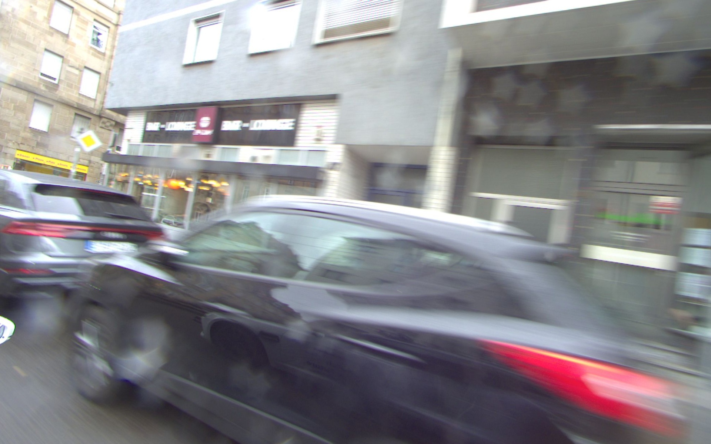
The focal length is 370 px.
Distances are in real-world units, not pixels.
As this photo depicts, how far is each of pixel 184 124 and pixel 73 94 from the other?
2033 centimetres

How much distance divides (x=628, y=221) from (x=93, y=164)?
102ft

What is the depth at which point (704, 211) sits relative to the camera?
6289mm

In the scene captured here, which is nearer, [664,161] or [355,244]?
[355,244]

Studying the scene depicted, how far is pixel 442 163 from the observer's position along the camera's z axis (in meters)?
6.37

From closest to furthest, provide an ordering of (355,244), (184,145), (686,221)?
(355,244) → (686,221) → (184,145)

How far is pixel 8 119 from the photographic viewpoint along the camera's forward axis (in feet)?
72.4

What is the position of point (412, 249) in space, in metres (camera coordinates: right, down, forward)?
(0.27, 0.08, 1.77)

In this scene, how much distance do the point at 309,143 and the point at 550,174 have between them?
16.4 ft

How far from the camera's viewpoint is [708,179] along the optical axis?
20.7 feet

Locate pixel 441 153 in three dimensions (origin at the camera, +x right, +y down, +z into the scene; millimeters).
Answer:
(1457, -1304, 6328)

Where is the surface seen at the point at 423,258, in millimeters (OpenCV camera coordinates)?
(310, 118, 1723)

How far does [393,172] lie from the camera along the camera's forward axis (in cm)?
845

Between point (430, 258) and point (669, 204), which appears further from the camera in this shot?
point (669, 204)

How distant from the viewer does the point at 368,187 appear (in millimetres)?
8621

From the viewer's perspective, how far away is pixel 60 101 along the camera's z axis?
24.0 metres

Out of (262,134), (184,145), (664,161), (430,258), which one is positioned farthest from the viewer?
(184,145)

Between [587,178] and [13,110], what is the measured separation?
30.2m

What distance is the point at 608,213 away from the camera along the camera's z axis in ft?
21.4

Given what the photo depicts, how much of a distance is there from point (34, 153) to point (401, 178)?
26.8 m

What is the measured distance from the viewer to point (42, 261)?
12.9 feet

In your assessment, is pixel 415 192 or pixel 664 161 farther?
pixel 415 192

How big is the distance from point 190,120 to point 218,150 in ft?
5.45
